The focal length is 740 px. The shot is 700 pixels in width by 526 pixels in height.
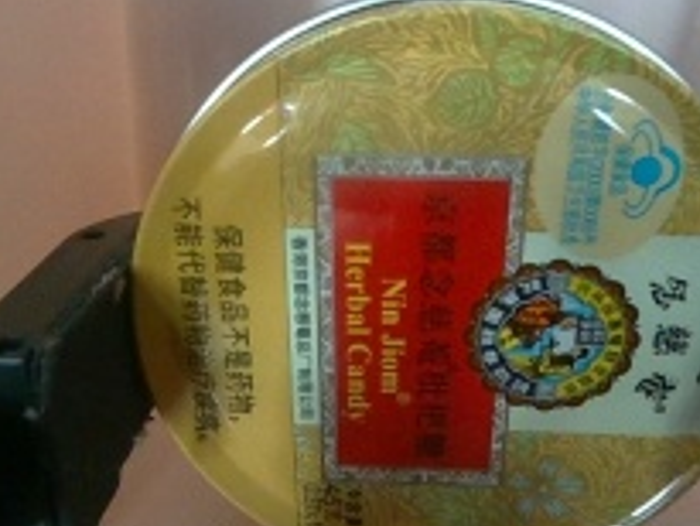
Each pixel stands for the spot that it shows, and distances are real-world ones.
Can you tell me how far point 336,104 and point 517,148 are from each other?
0.059 ft

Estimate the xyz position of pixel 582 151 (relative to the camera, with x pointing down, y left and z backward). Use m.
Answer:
(-0.011, -0.022, -0.071)

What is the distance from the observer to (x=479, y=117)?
0.070 metres

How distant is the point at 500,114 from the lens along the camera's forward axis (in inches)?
2.74

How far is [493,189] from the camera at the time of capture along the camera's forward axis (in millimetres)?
72

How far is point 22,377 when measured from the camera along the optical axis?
66mm

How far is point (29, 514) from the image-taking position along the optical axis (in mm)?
71

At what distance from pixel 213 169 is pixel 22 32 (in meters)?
0.082

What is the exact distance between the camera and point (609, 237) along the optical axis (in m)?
0.074

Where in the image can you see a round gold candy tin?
(459,278)

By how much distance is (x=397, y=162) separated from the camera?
7.2 cm

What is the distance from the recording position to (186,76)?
13.4 centimetres

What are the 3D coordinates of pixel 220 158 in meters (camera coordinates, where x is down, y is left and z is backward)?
(-0.010, 0.013, -0.074)
